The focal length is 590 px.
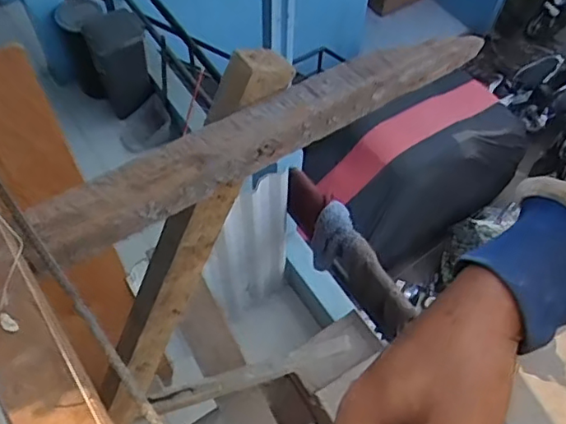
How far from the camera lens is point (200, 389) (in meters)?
1.303

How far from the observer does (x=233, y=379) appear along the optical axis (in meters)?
1.329

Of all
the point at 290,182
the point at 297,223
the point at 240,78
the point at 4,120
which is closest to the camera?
the point at 240,78

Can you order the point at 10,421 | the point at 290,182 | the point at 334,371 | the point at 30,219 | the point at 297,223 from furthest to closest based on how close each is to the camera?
1. the point at 297,223
2. the point at 290,182
3. the point at 334,371
4. the point at 30,219
5. the point at 10,421

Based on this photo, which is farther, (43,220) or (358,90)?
(358,90)

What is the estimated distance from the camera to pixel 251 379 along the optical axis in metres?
1.348

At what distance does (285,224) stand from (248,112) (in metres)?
2.425

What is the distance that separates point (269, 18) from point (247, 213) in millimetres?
897

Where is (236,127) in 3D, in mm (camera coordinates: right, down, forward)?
(-41, -75, 529)

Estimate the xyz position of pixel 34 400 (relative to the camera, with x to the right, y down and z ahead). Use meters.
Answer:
(-0.157, 0.120, 0.376)

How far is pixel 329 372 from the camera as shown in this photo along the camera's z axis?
2374 mm

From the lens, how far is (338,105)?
0.569m

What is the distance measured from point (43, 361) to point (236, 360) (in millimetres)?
1025

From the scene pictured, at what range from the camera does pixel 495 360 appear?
0.290 metres

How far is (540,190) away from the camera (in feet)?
1.053

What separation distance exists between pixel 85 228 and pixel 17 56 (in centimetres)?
89.7

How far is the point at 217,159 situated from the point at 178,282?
0.770ft

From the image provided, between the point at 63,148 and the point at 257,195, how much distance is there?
4.280 feet

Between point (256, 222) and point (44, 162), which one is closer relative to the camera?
point (44, 162)

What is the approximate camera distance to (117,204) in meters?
0.499

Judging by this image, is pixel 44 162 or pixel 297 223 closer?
pixel 44 162

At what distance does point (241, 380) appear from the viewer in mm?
1335

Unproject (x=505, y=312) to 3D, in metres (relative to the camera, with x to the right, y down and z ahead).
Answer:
(0.110, 0.050, 0.295)
